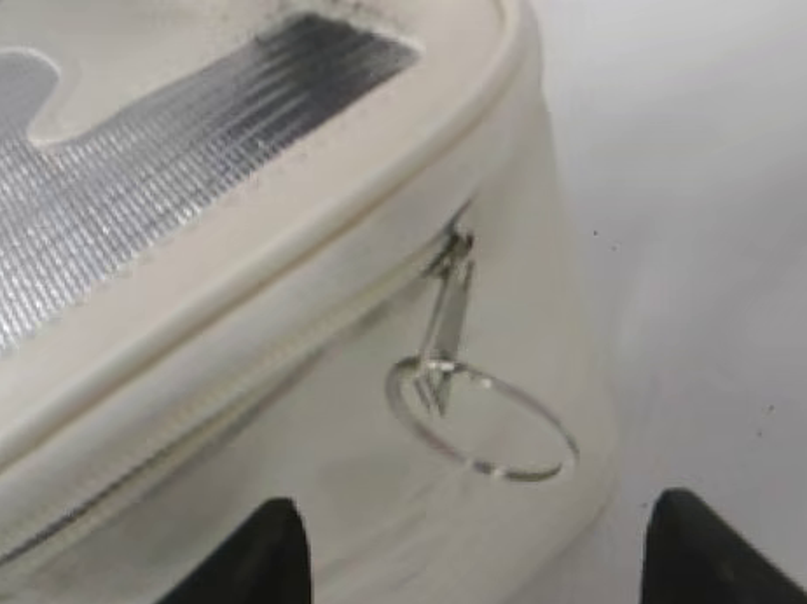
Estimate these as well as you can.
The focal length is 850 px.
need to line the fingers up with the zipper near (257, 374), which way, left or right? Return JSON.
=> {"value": "left"}
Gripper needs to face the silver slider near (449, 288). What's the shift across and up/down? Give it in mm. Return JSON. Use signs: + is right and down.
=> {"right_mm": -4, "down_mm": -31}
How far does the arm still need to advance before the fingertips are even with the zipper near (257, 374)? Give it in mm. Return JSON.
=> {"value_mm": 6}
